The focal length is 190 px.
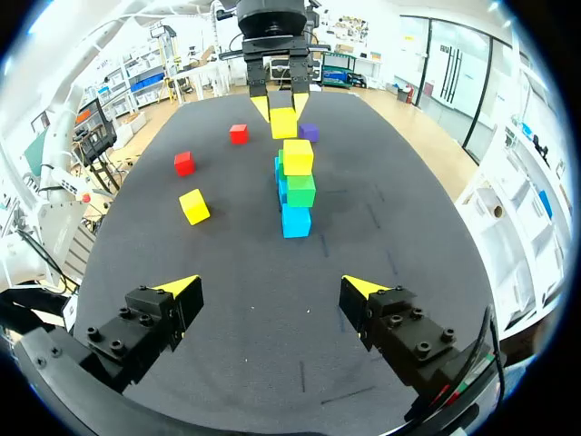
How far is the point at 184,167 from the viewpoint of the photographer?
11.85 inches

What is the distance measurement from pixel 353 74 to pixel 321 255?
4.42 metres

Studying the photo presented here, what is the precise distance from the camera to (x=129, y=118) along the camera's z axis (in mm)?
2173

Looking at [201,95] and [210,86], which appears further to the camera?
[210,86]

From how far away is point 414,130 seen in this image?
2063 millimetres

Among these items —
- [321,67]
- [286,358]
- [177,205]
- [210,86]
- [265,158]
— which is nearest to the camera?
[286,358]

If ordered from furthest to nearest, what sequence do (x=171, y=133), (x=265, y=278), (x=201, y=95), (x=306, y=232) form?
(x=201, y=95) → (x=171, y=133) → (x=306, y=232) → (x=265, y=278)

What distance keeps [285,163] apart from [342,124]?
317mm

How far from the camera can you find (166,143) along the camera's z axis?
15.69 inches

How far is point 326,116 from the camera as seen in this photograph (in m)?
0.45

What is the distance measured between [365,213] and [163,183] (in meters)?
0.34

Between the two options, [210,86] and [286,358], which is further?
[210,86]

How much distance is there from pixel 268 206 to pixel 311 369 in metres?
0.21

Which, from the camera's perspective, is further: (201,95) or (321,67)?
(321,67)

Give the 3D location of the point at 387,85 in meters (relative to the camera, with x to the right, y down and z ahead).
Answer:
(2.637, -3.052, 3.343)

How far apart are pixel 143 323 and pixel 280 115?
234 millimetres

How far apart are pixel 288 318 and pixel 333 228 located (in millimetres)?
124

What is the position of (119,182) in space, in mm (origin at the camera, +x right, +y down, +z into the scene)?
(-1556, -291, 1388)

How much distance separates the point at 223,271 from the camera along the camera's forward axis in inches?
8.07

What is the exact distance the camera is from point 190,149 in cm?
36.9

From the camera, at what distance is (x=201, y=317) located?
17.0 centimetres

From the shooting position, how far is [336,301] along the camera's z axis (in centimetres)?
18.0

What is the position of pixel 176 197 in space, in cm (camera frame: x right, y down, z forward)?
(-16.5, -2.3, 28.0)
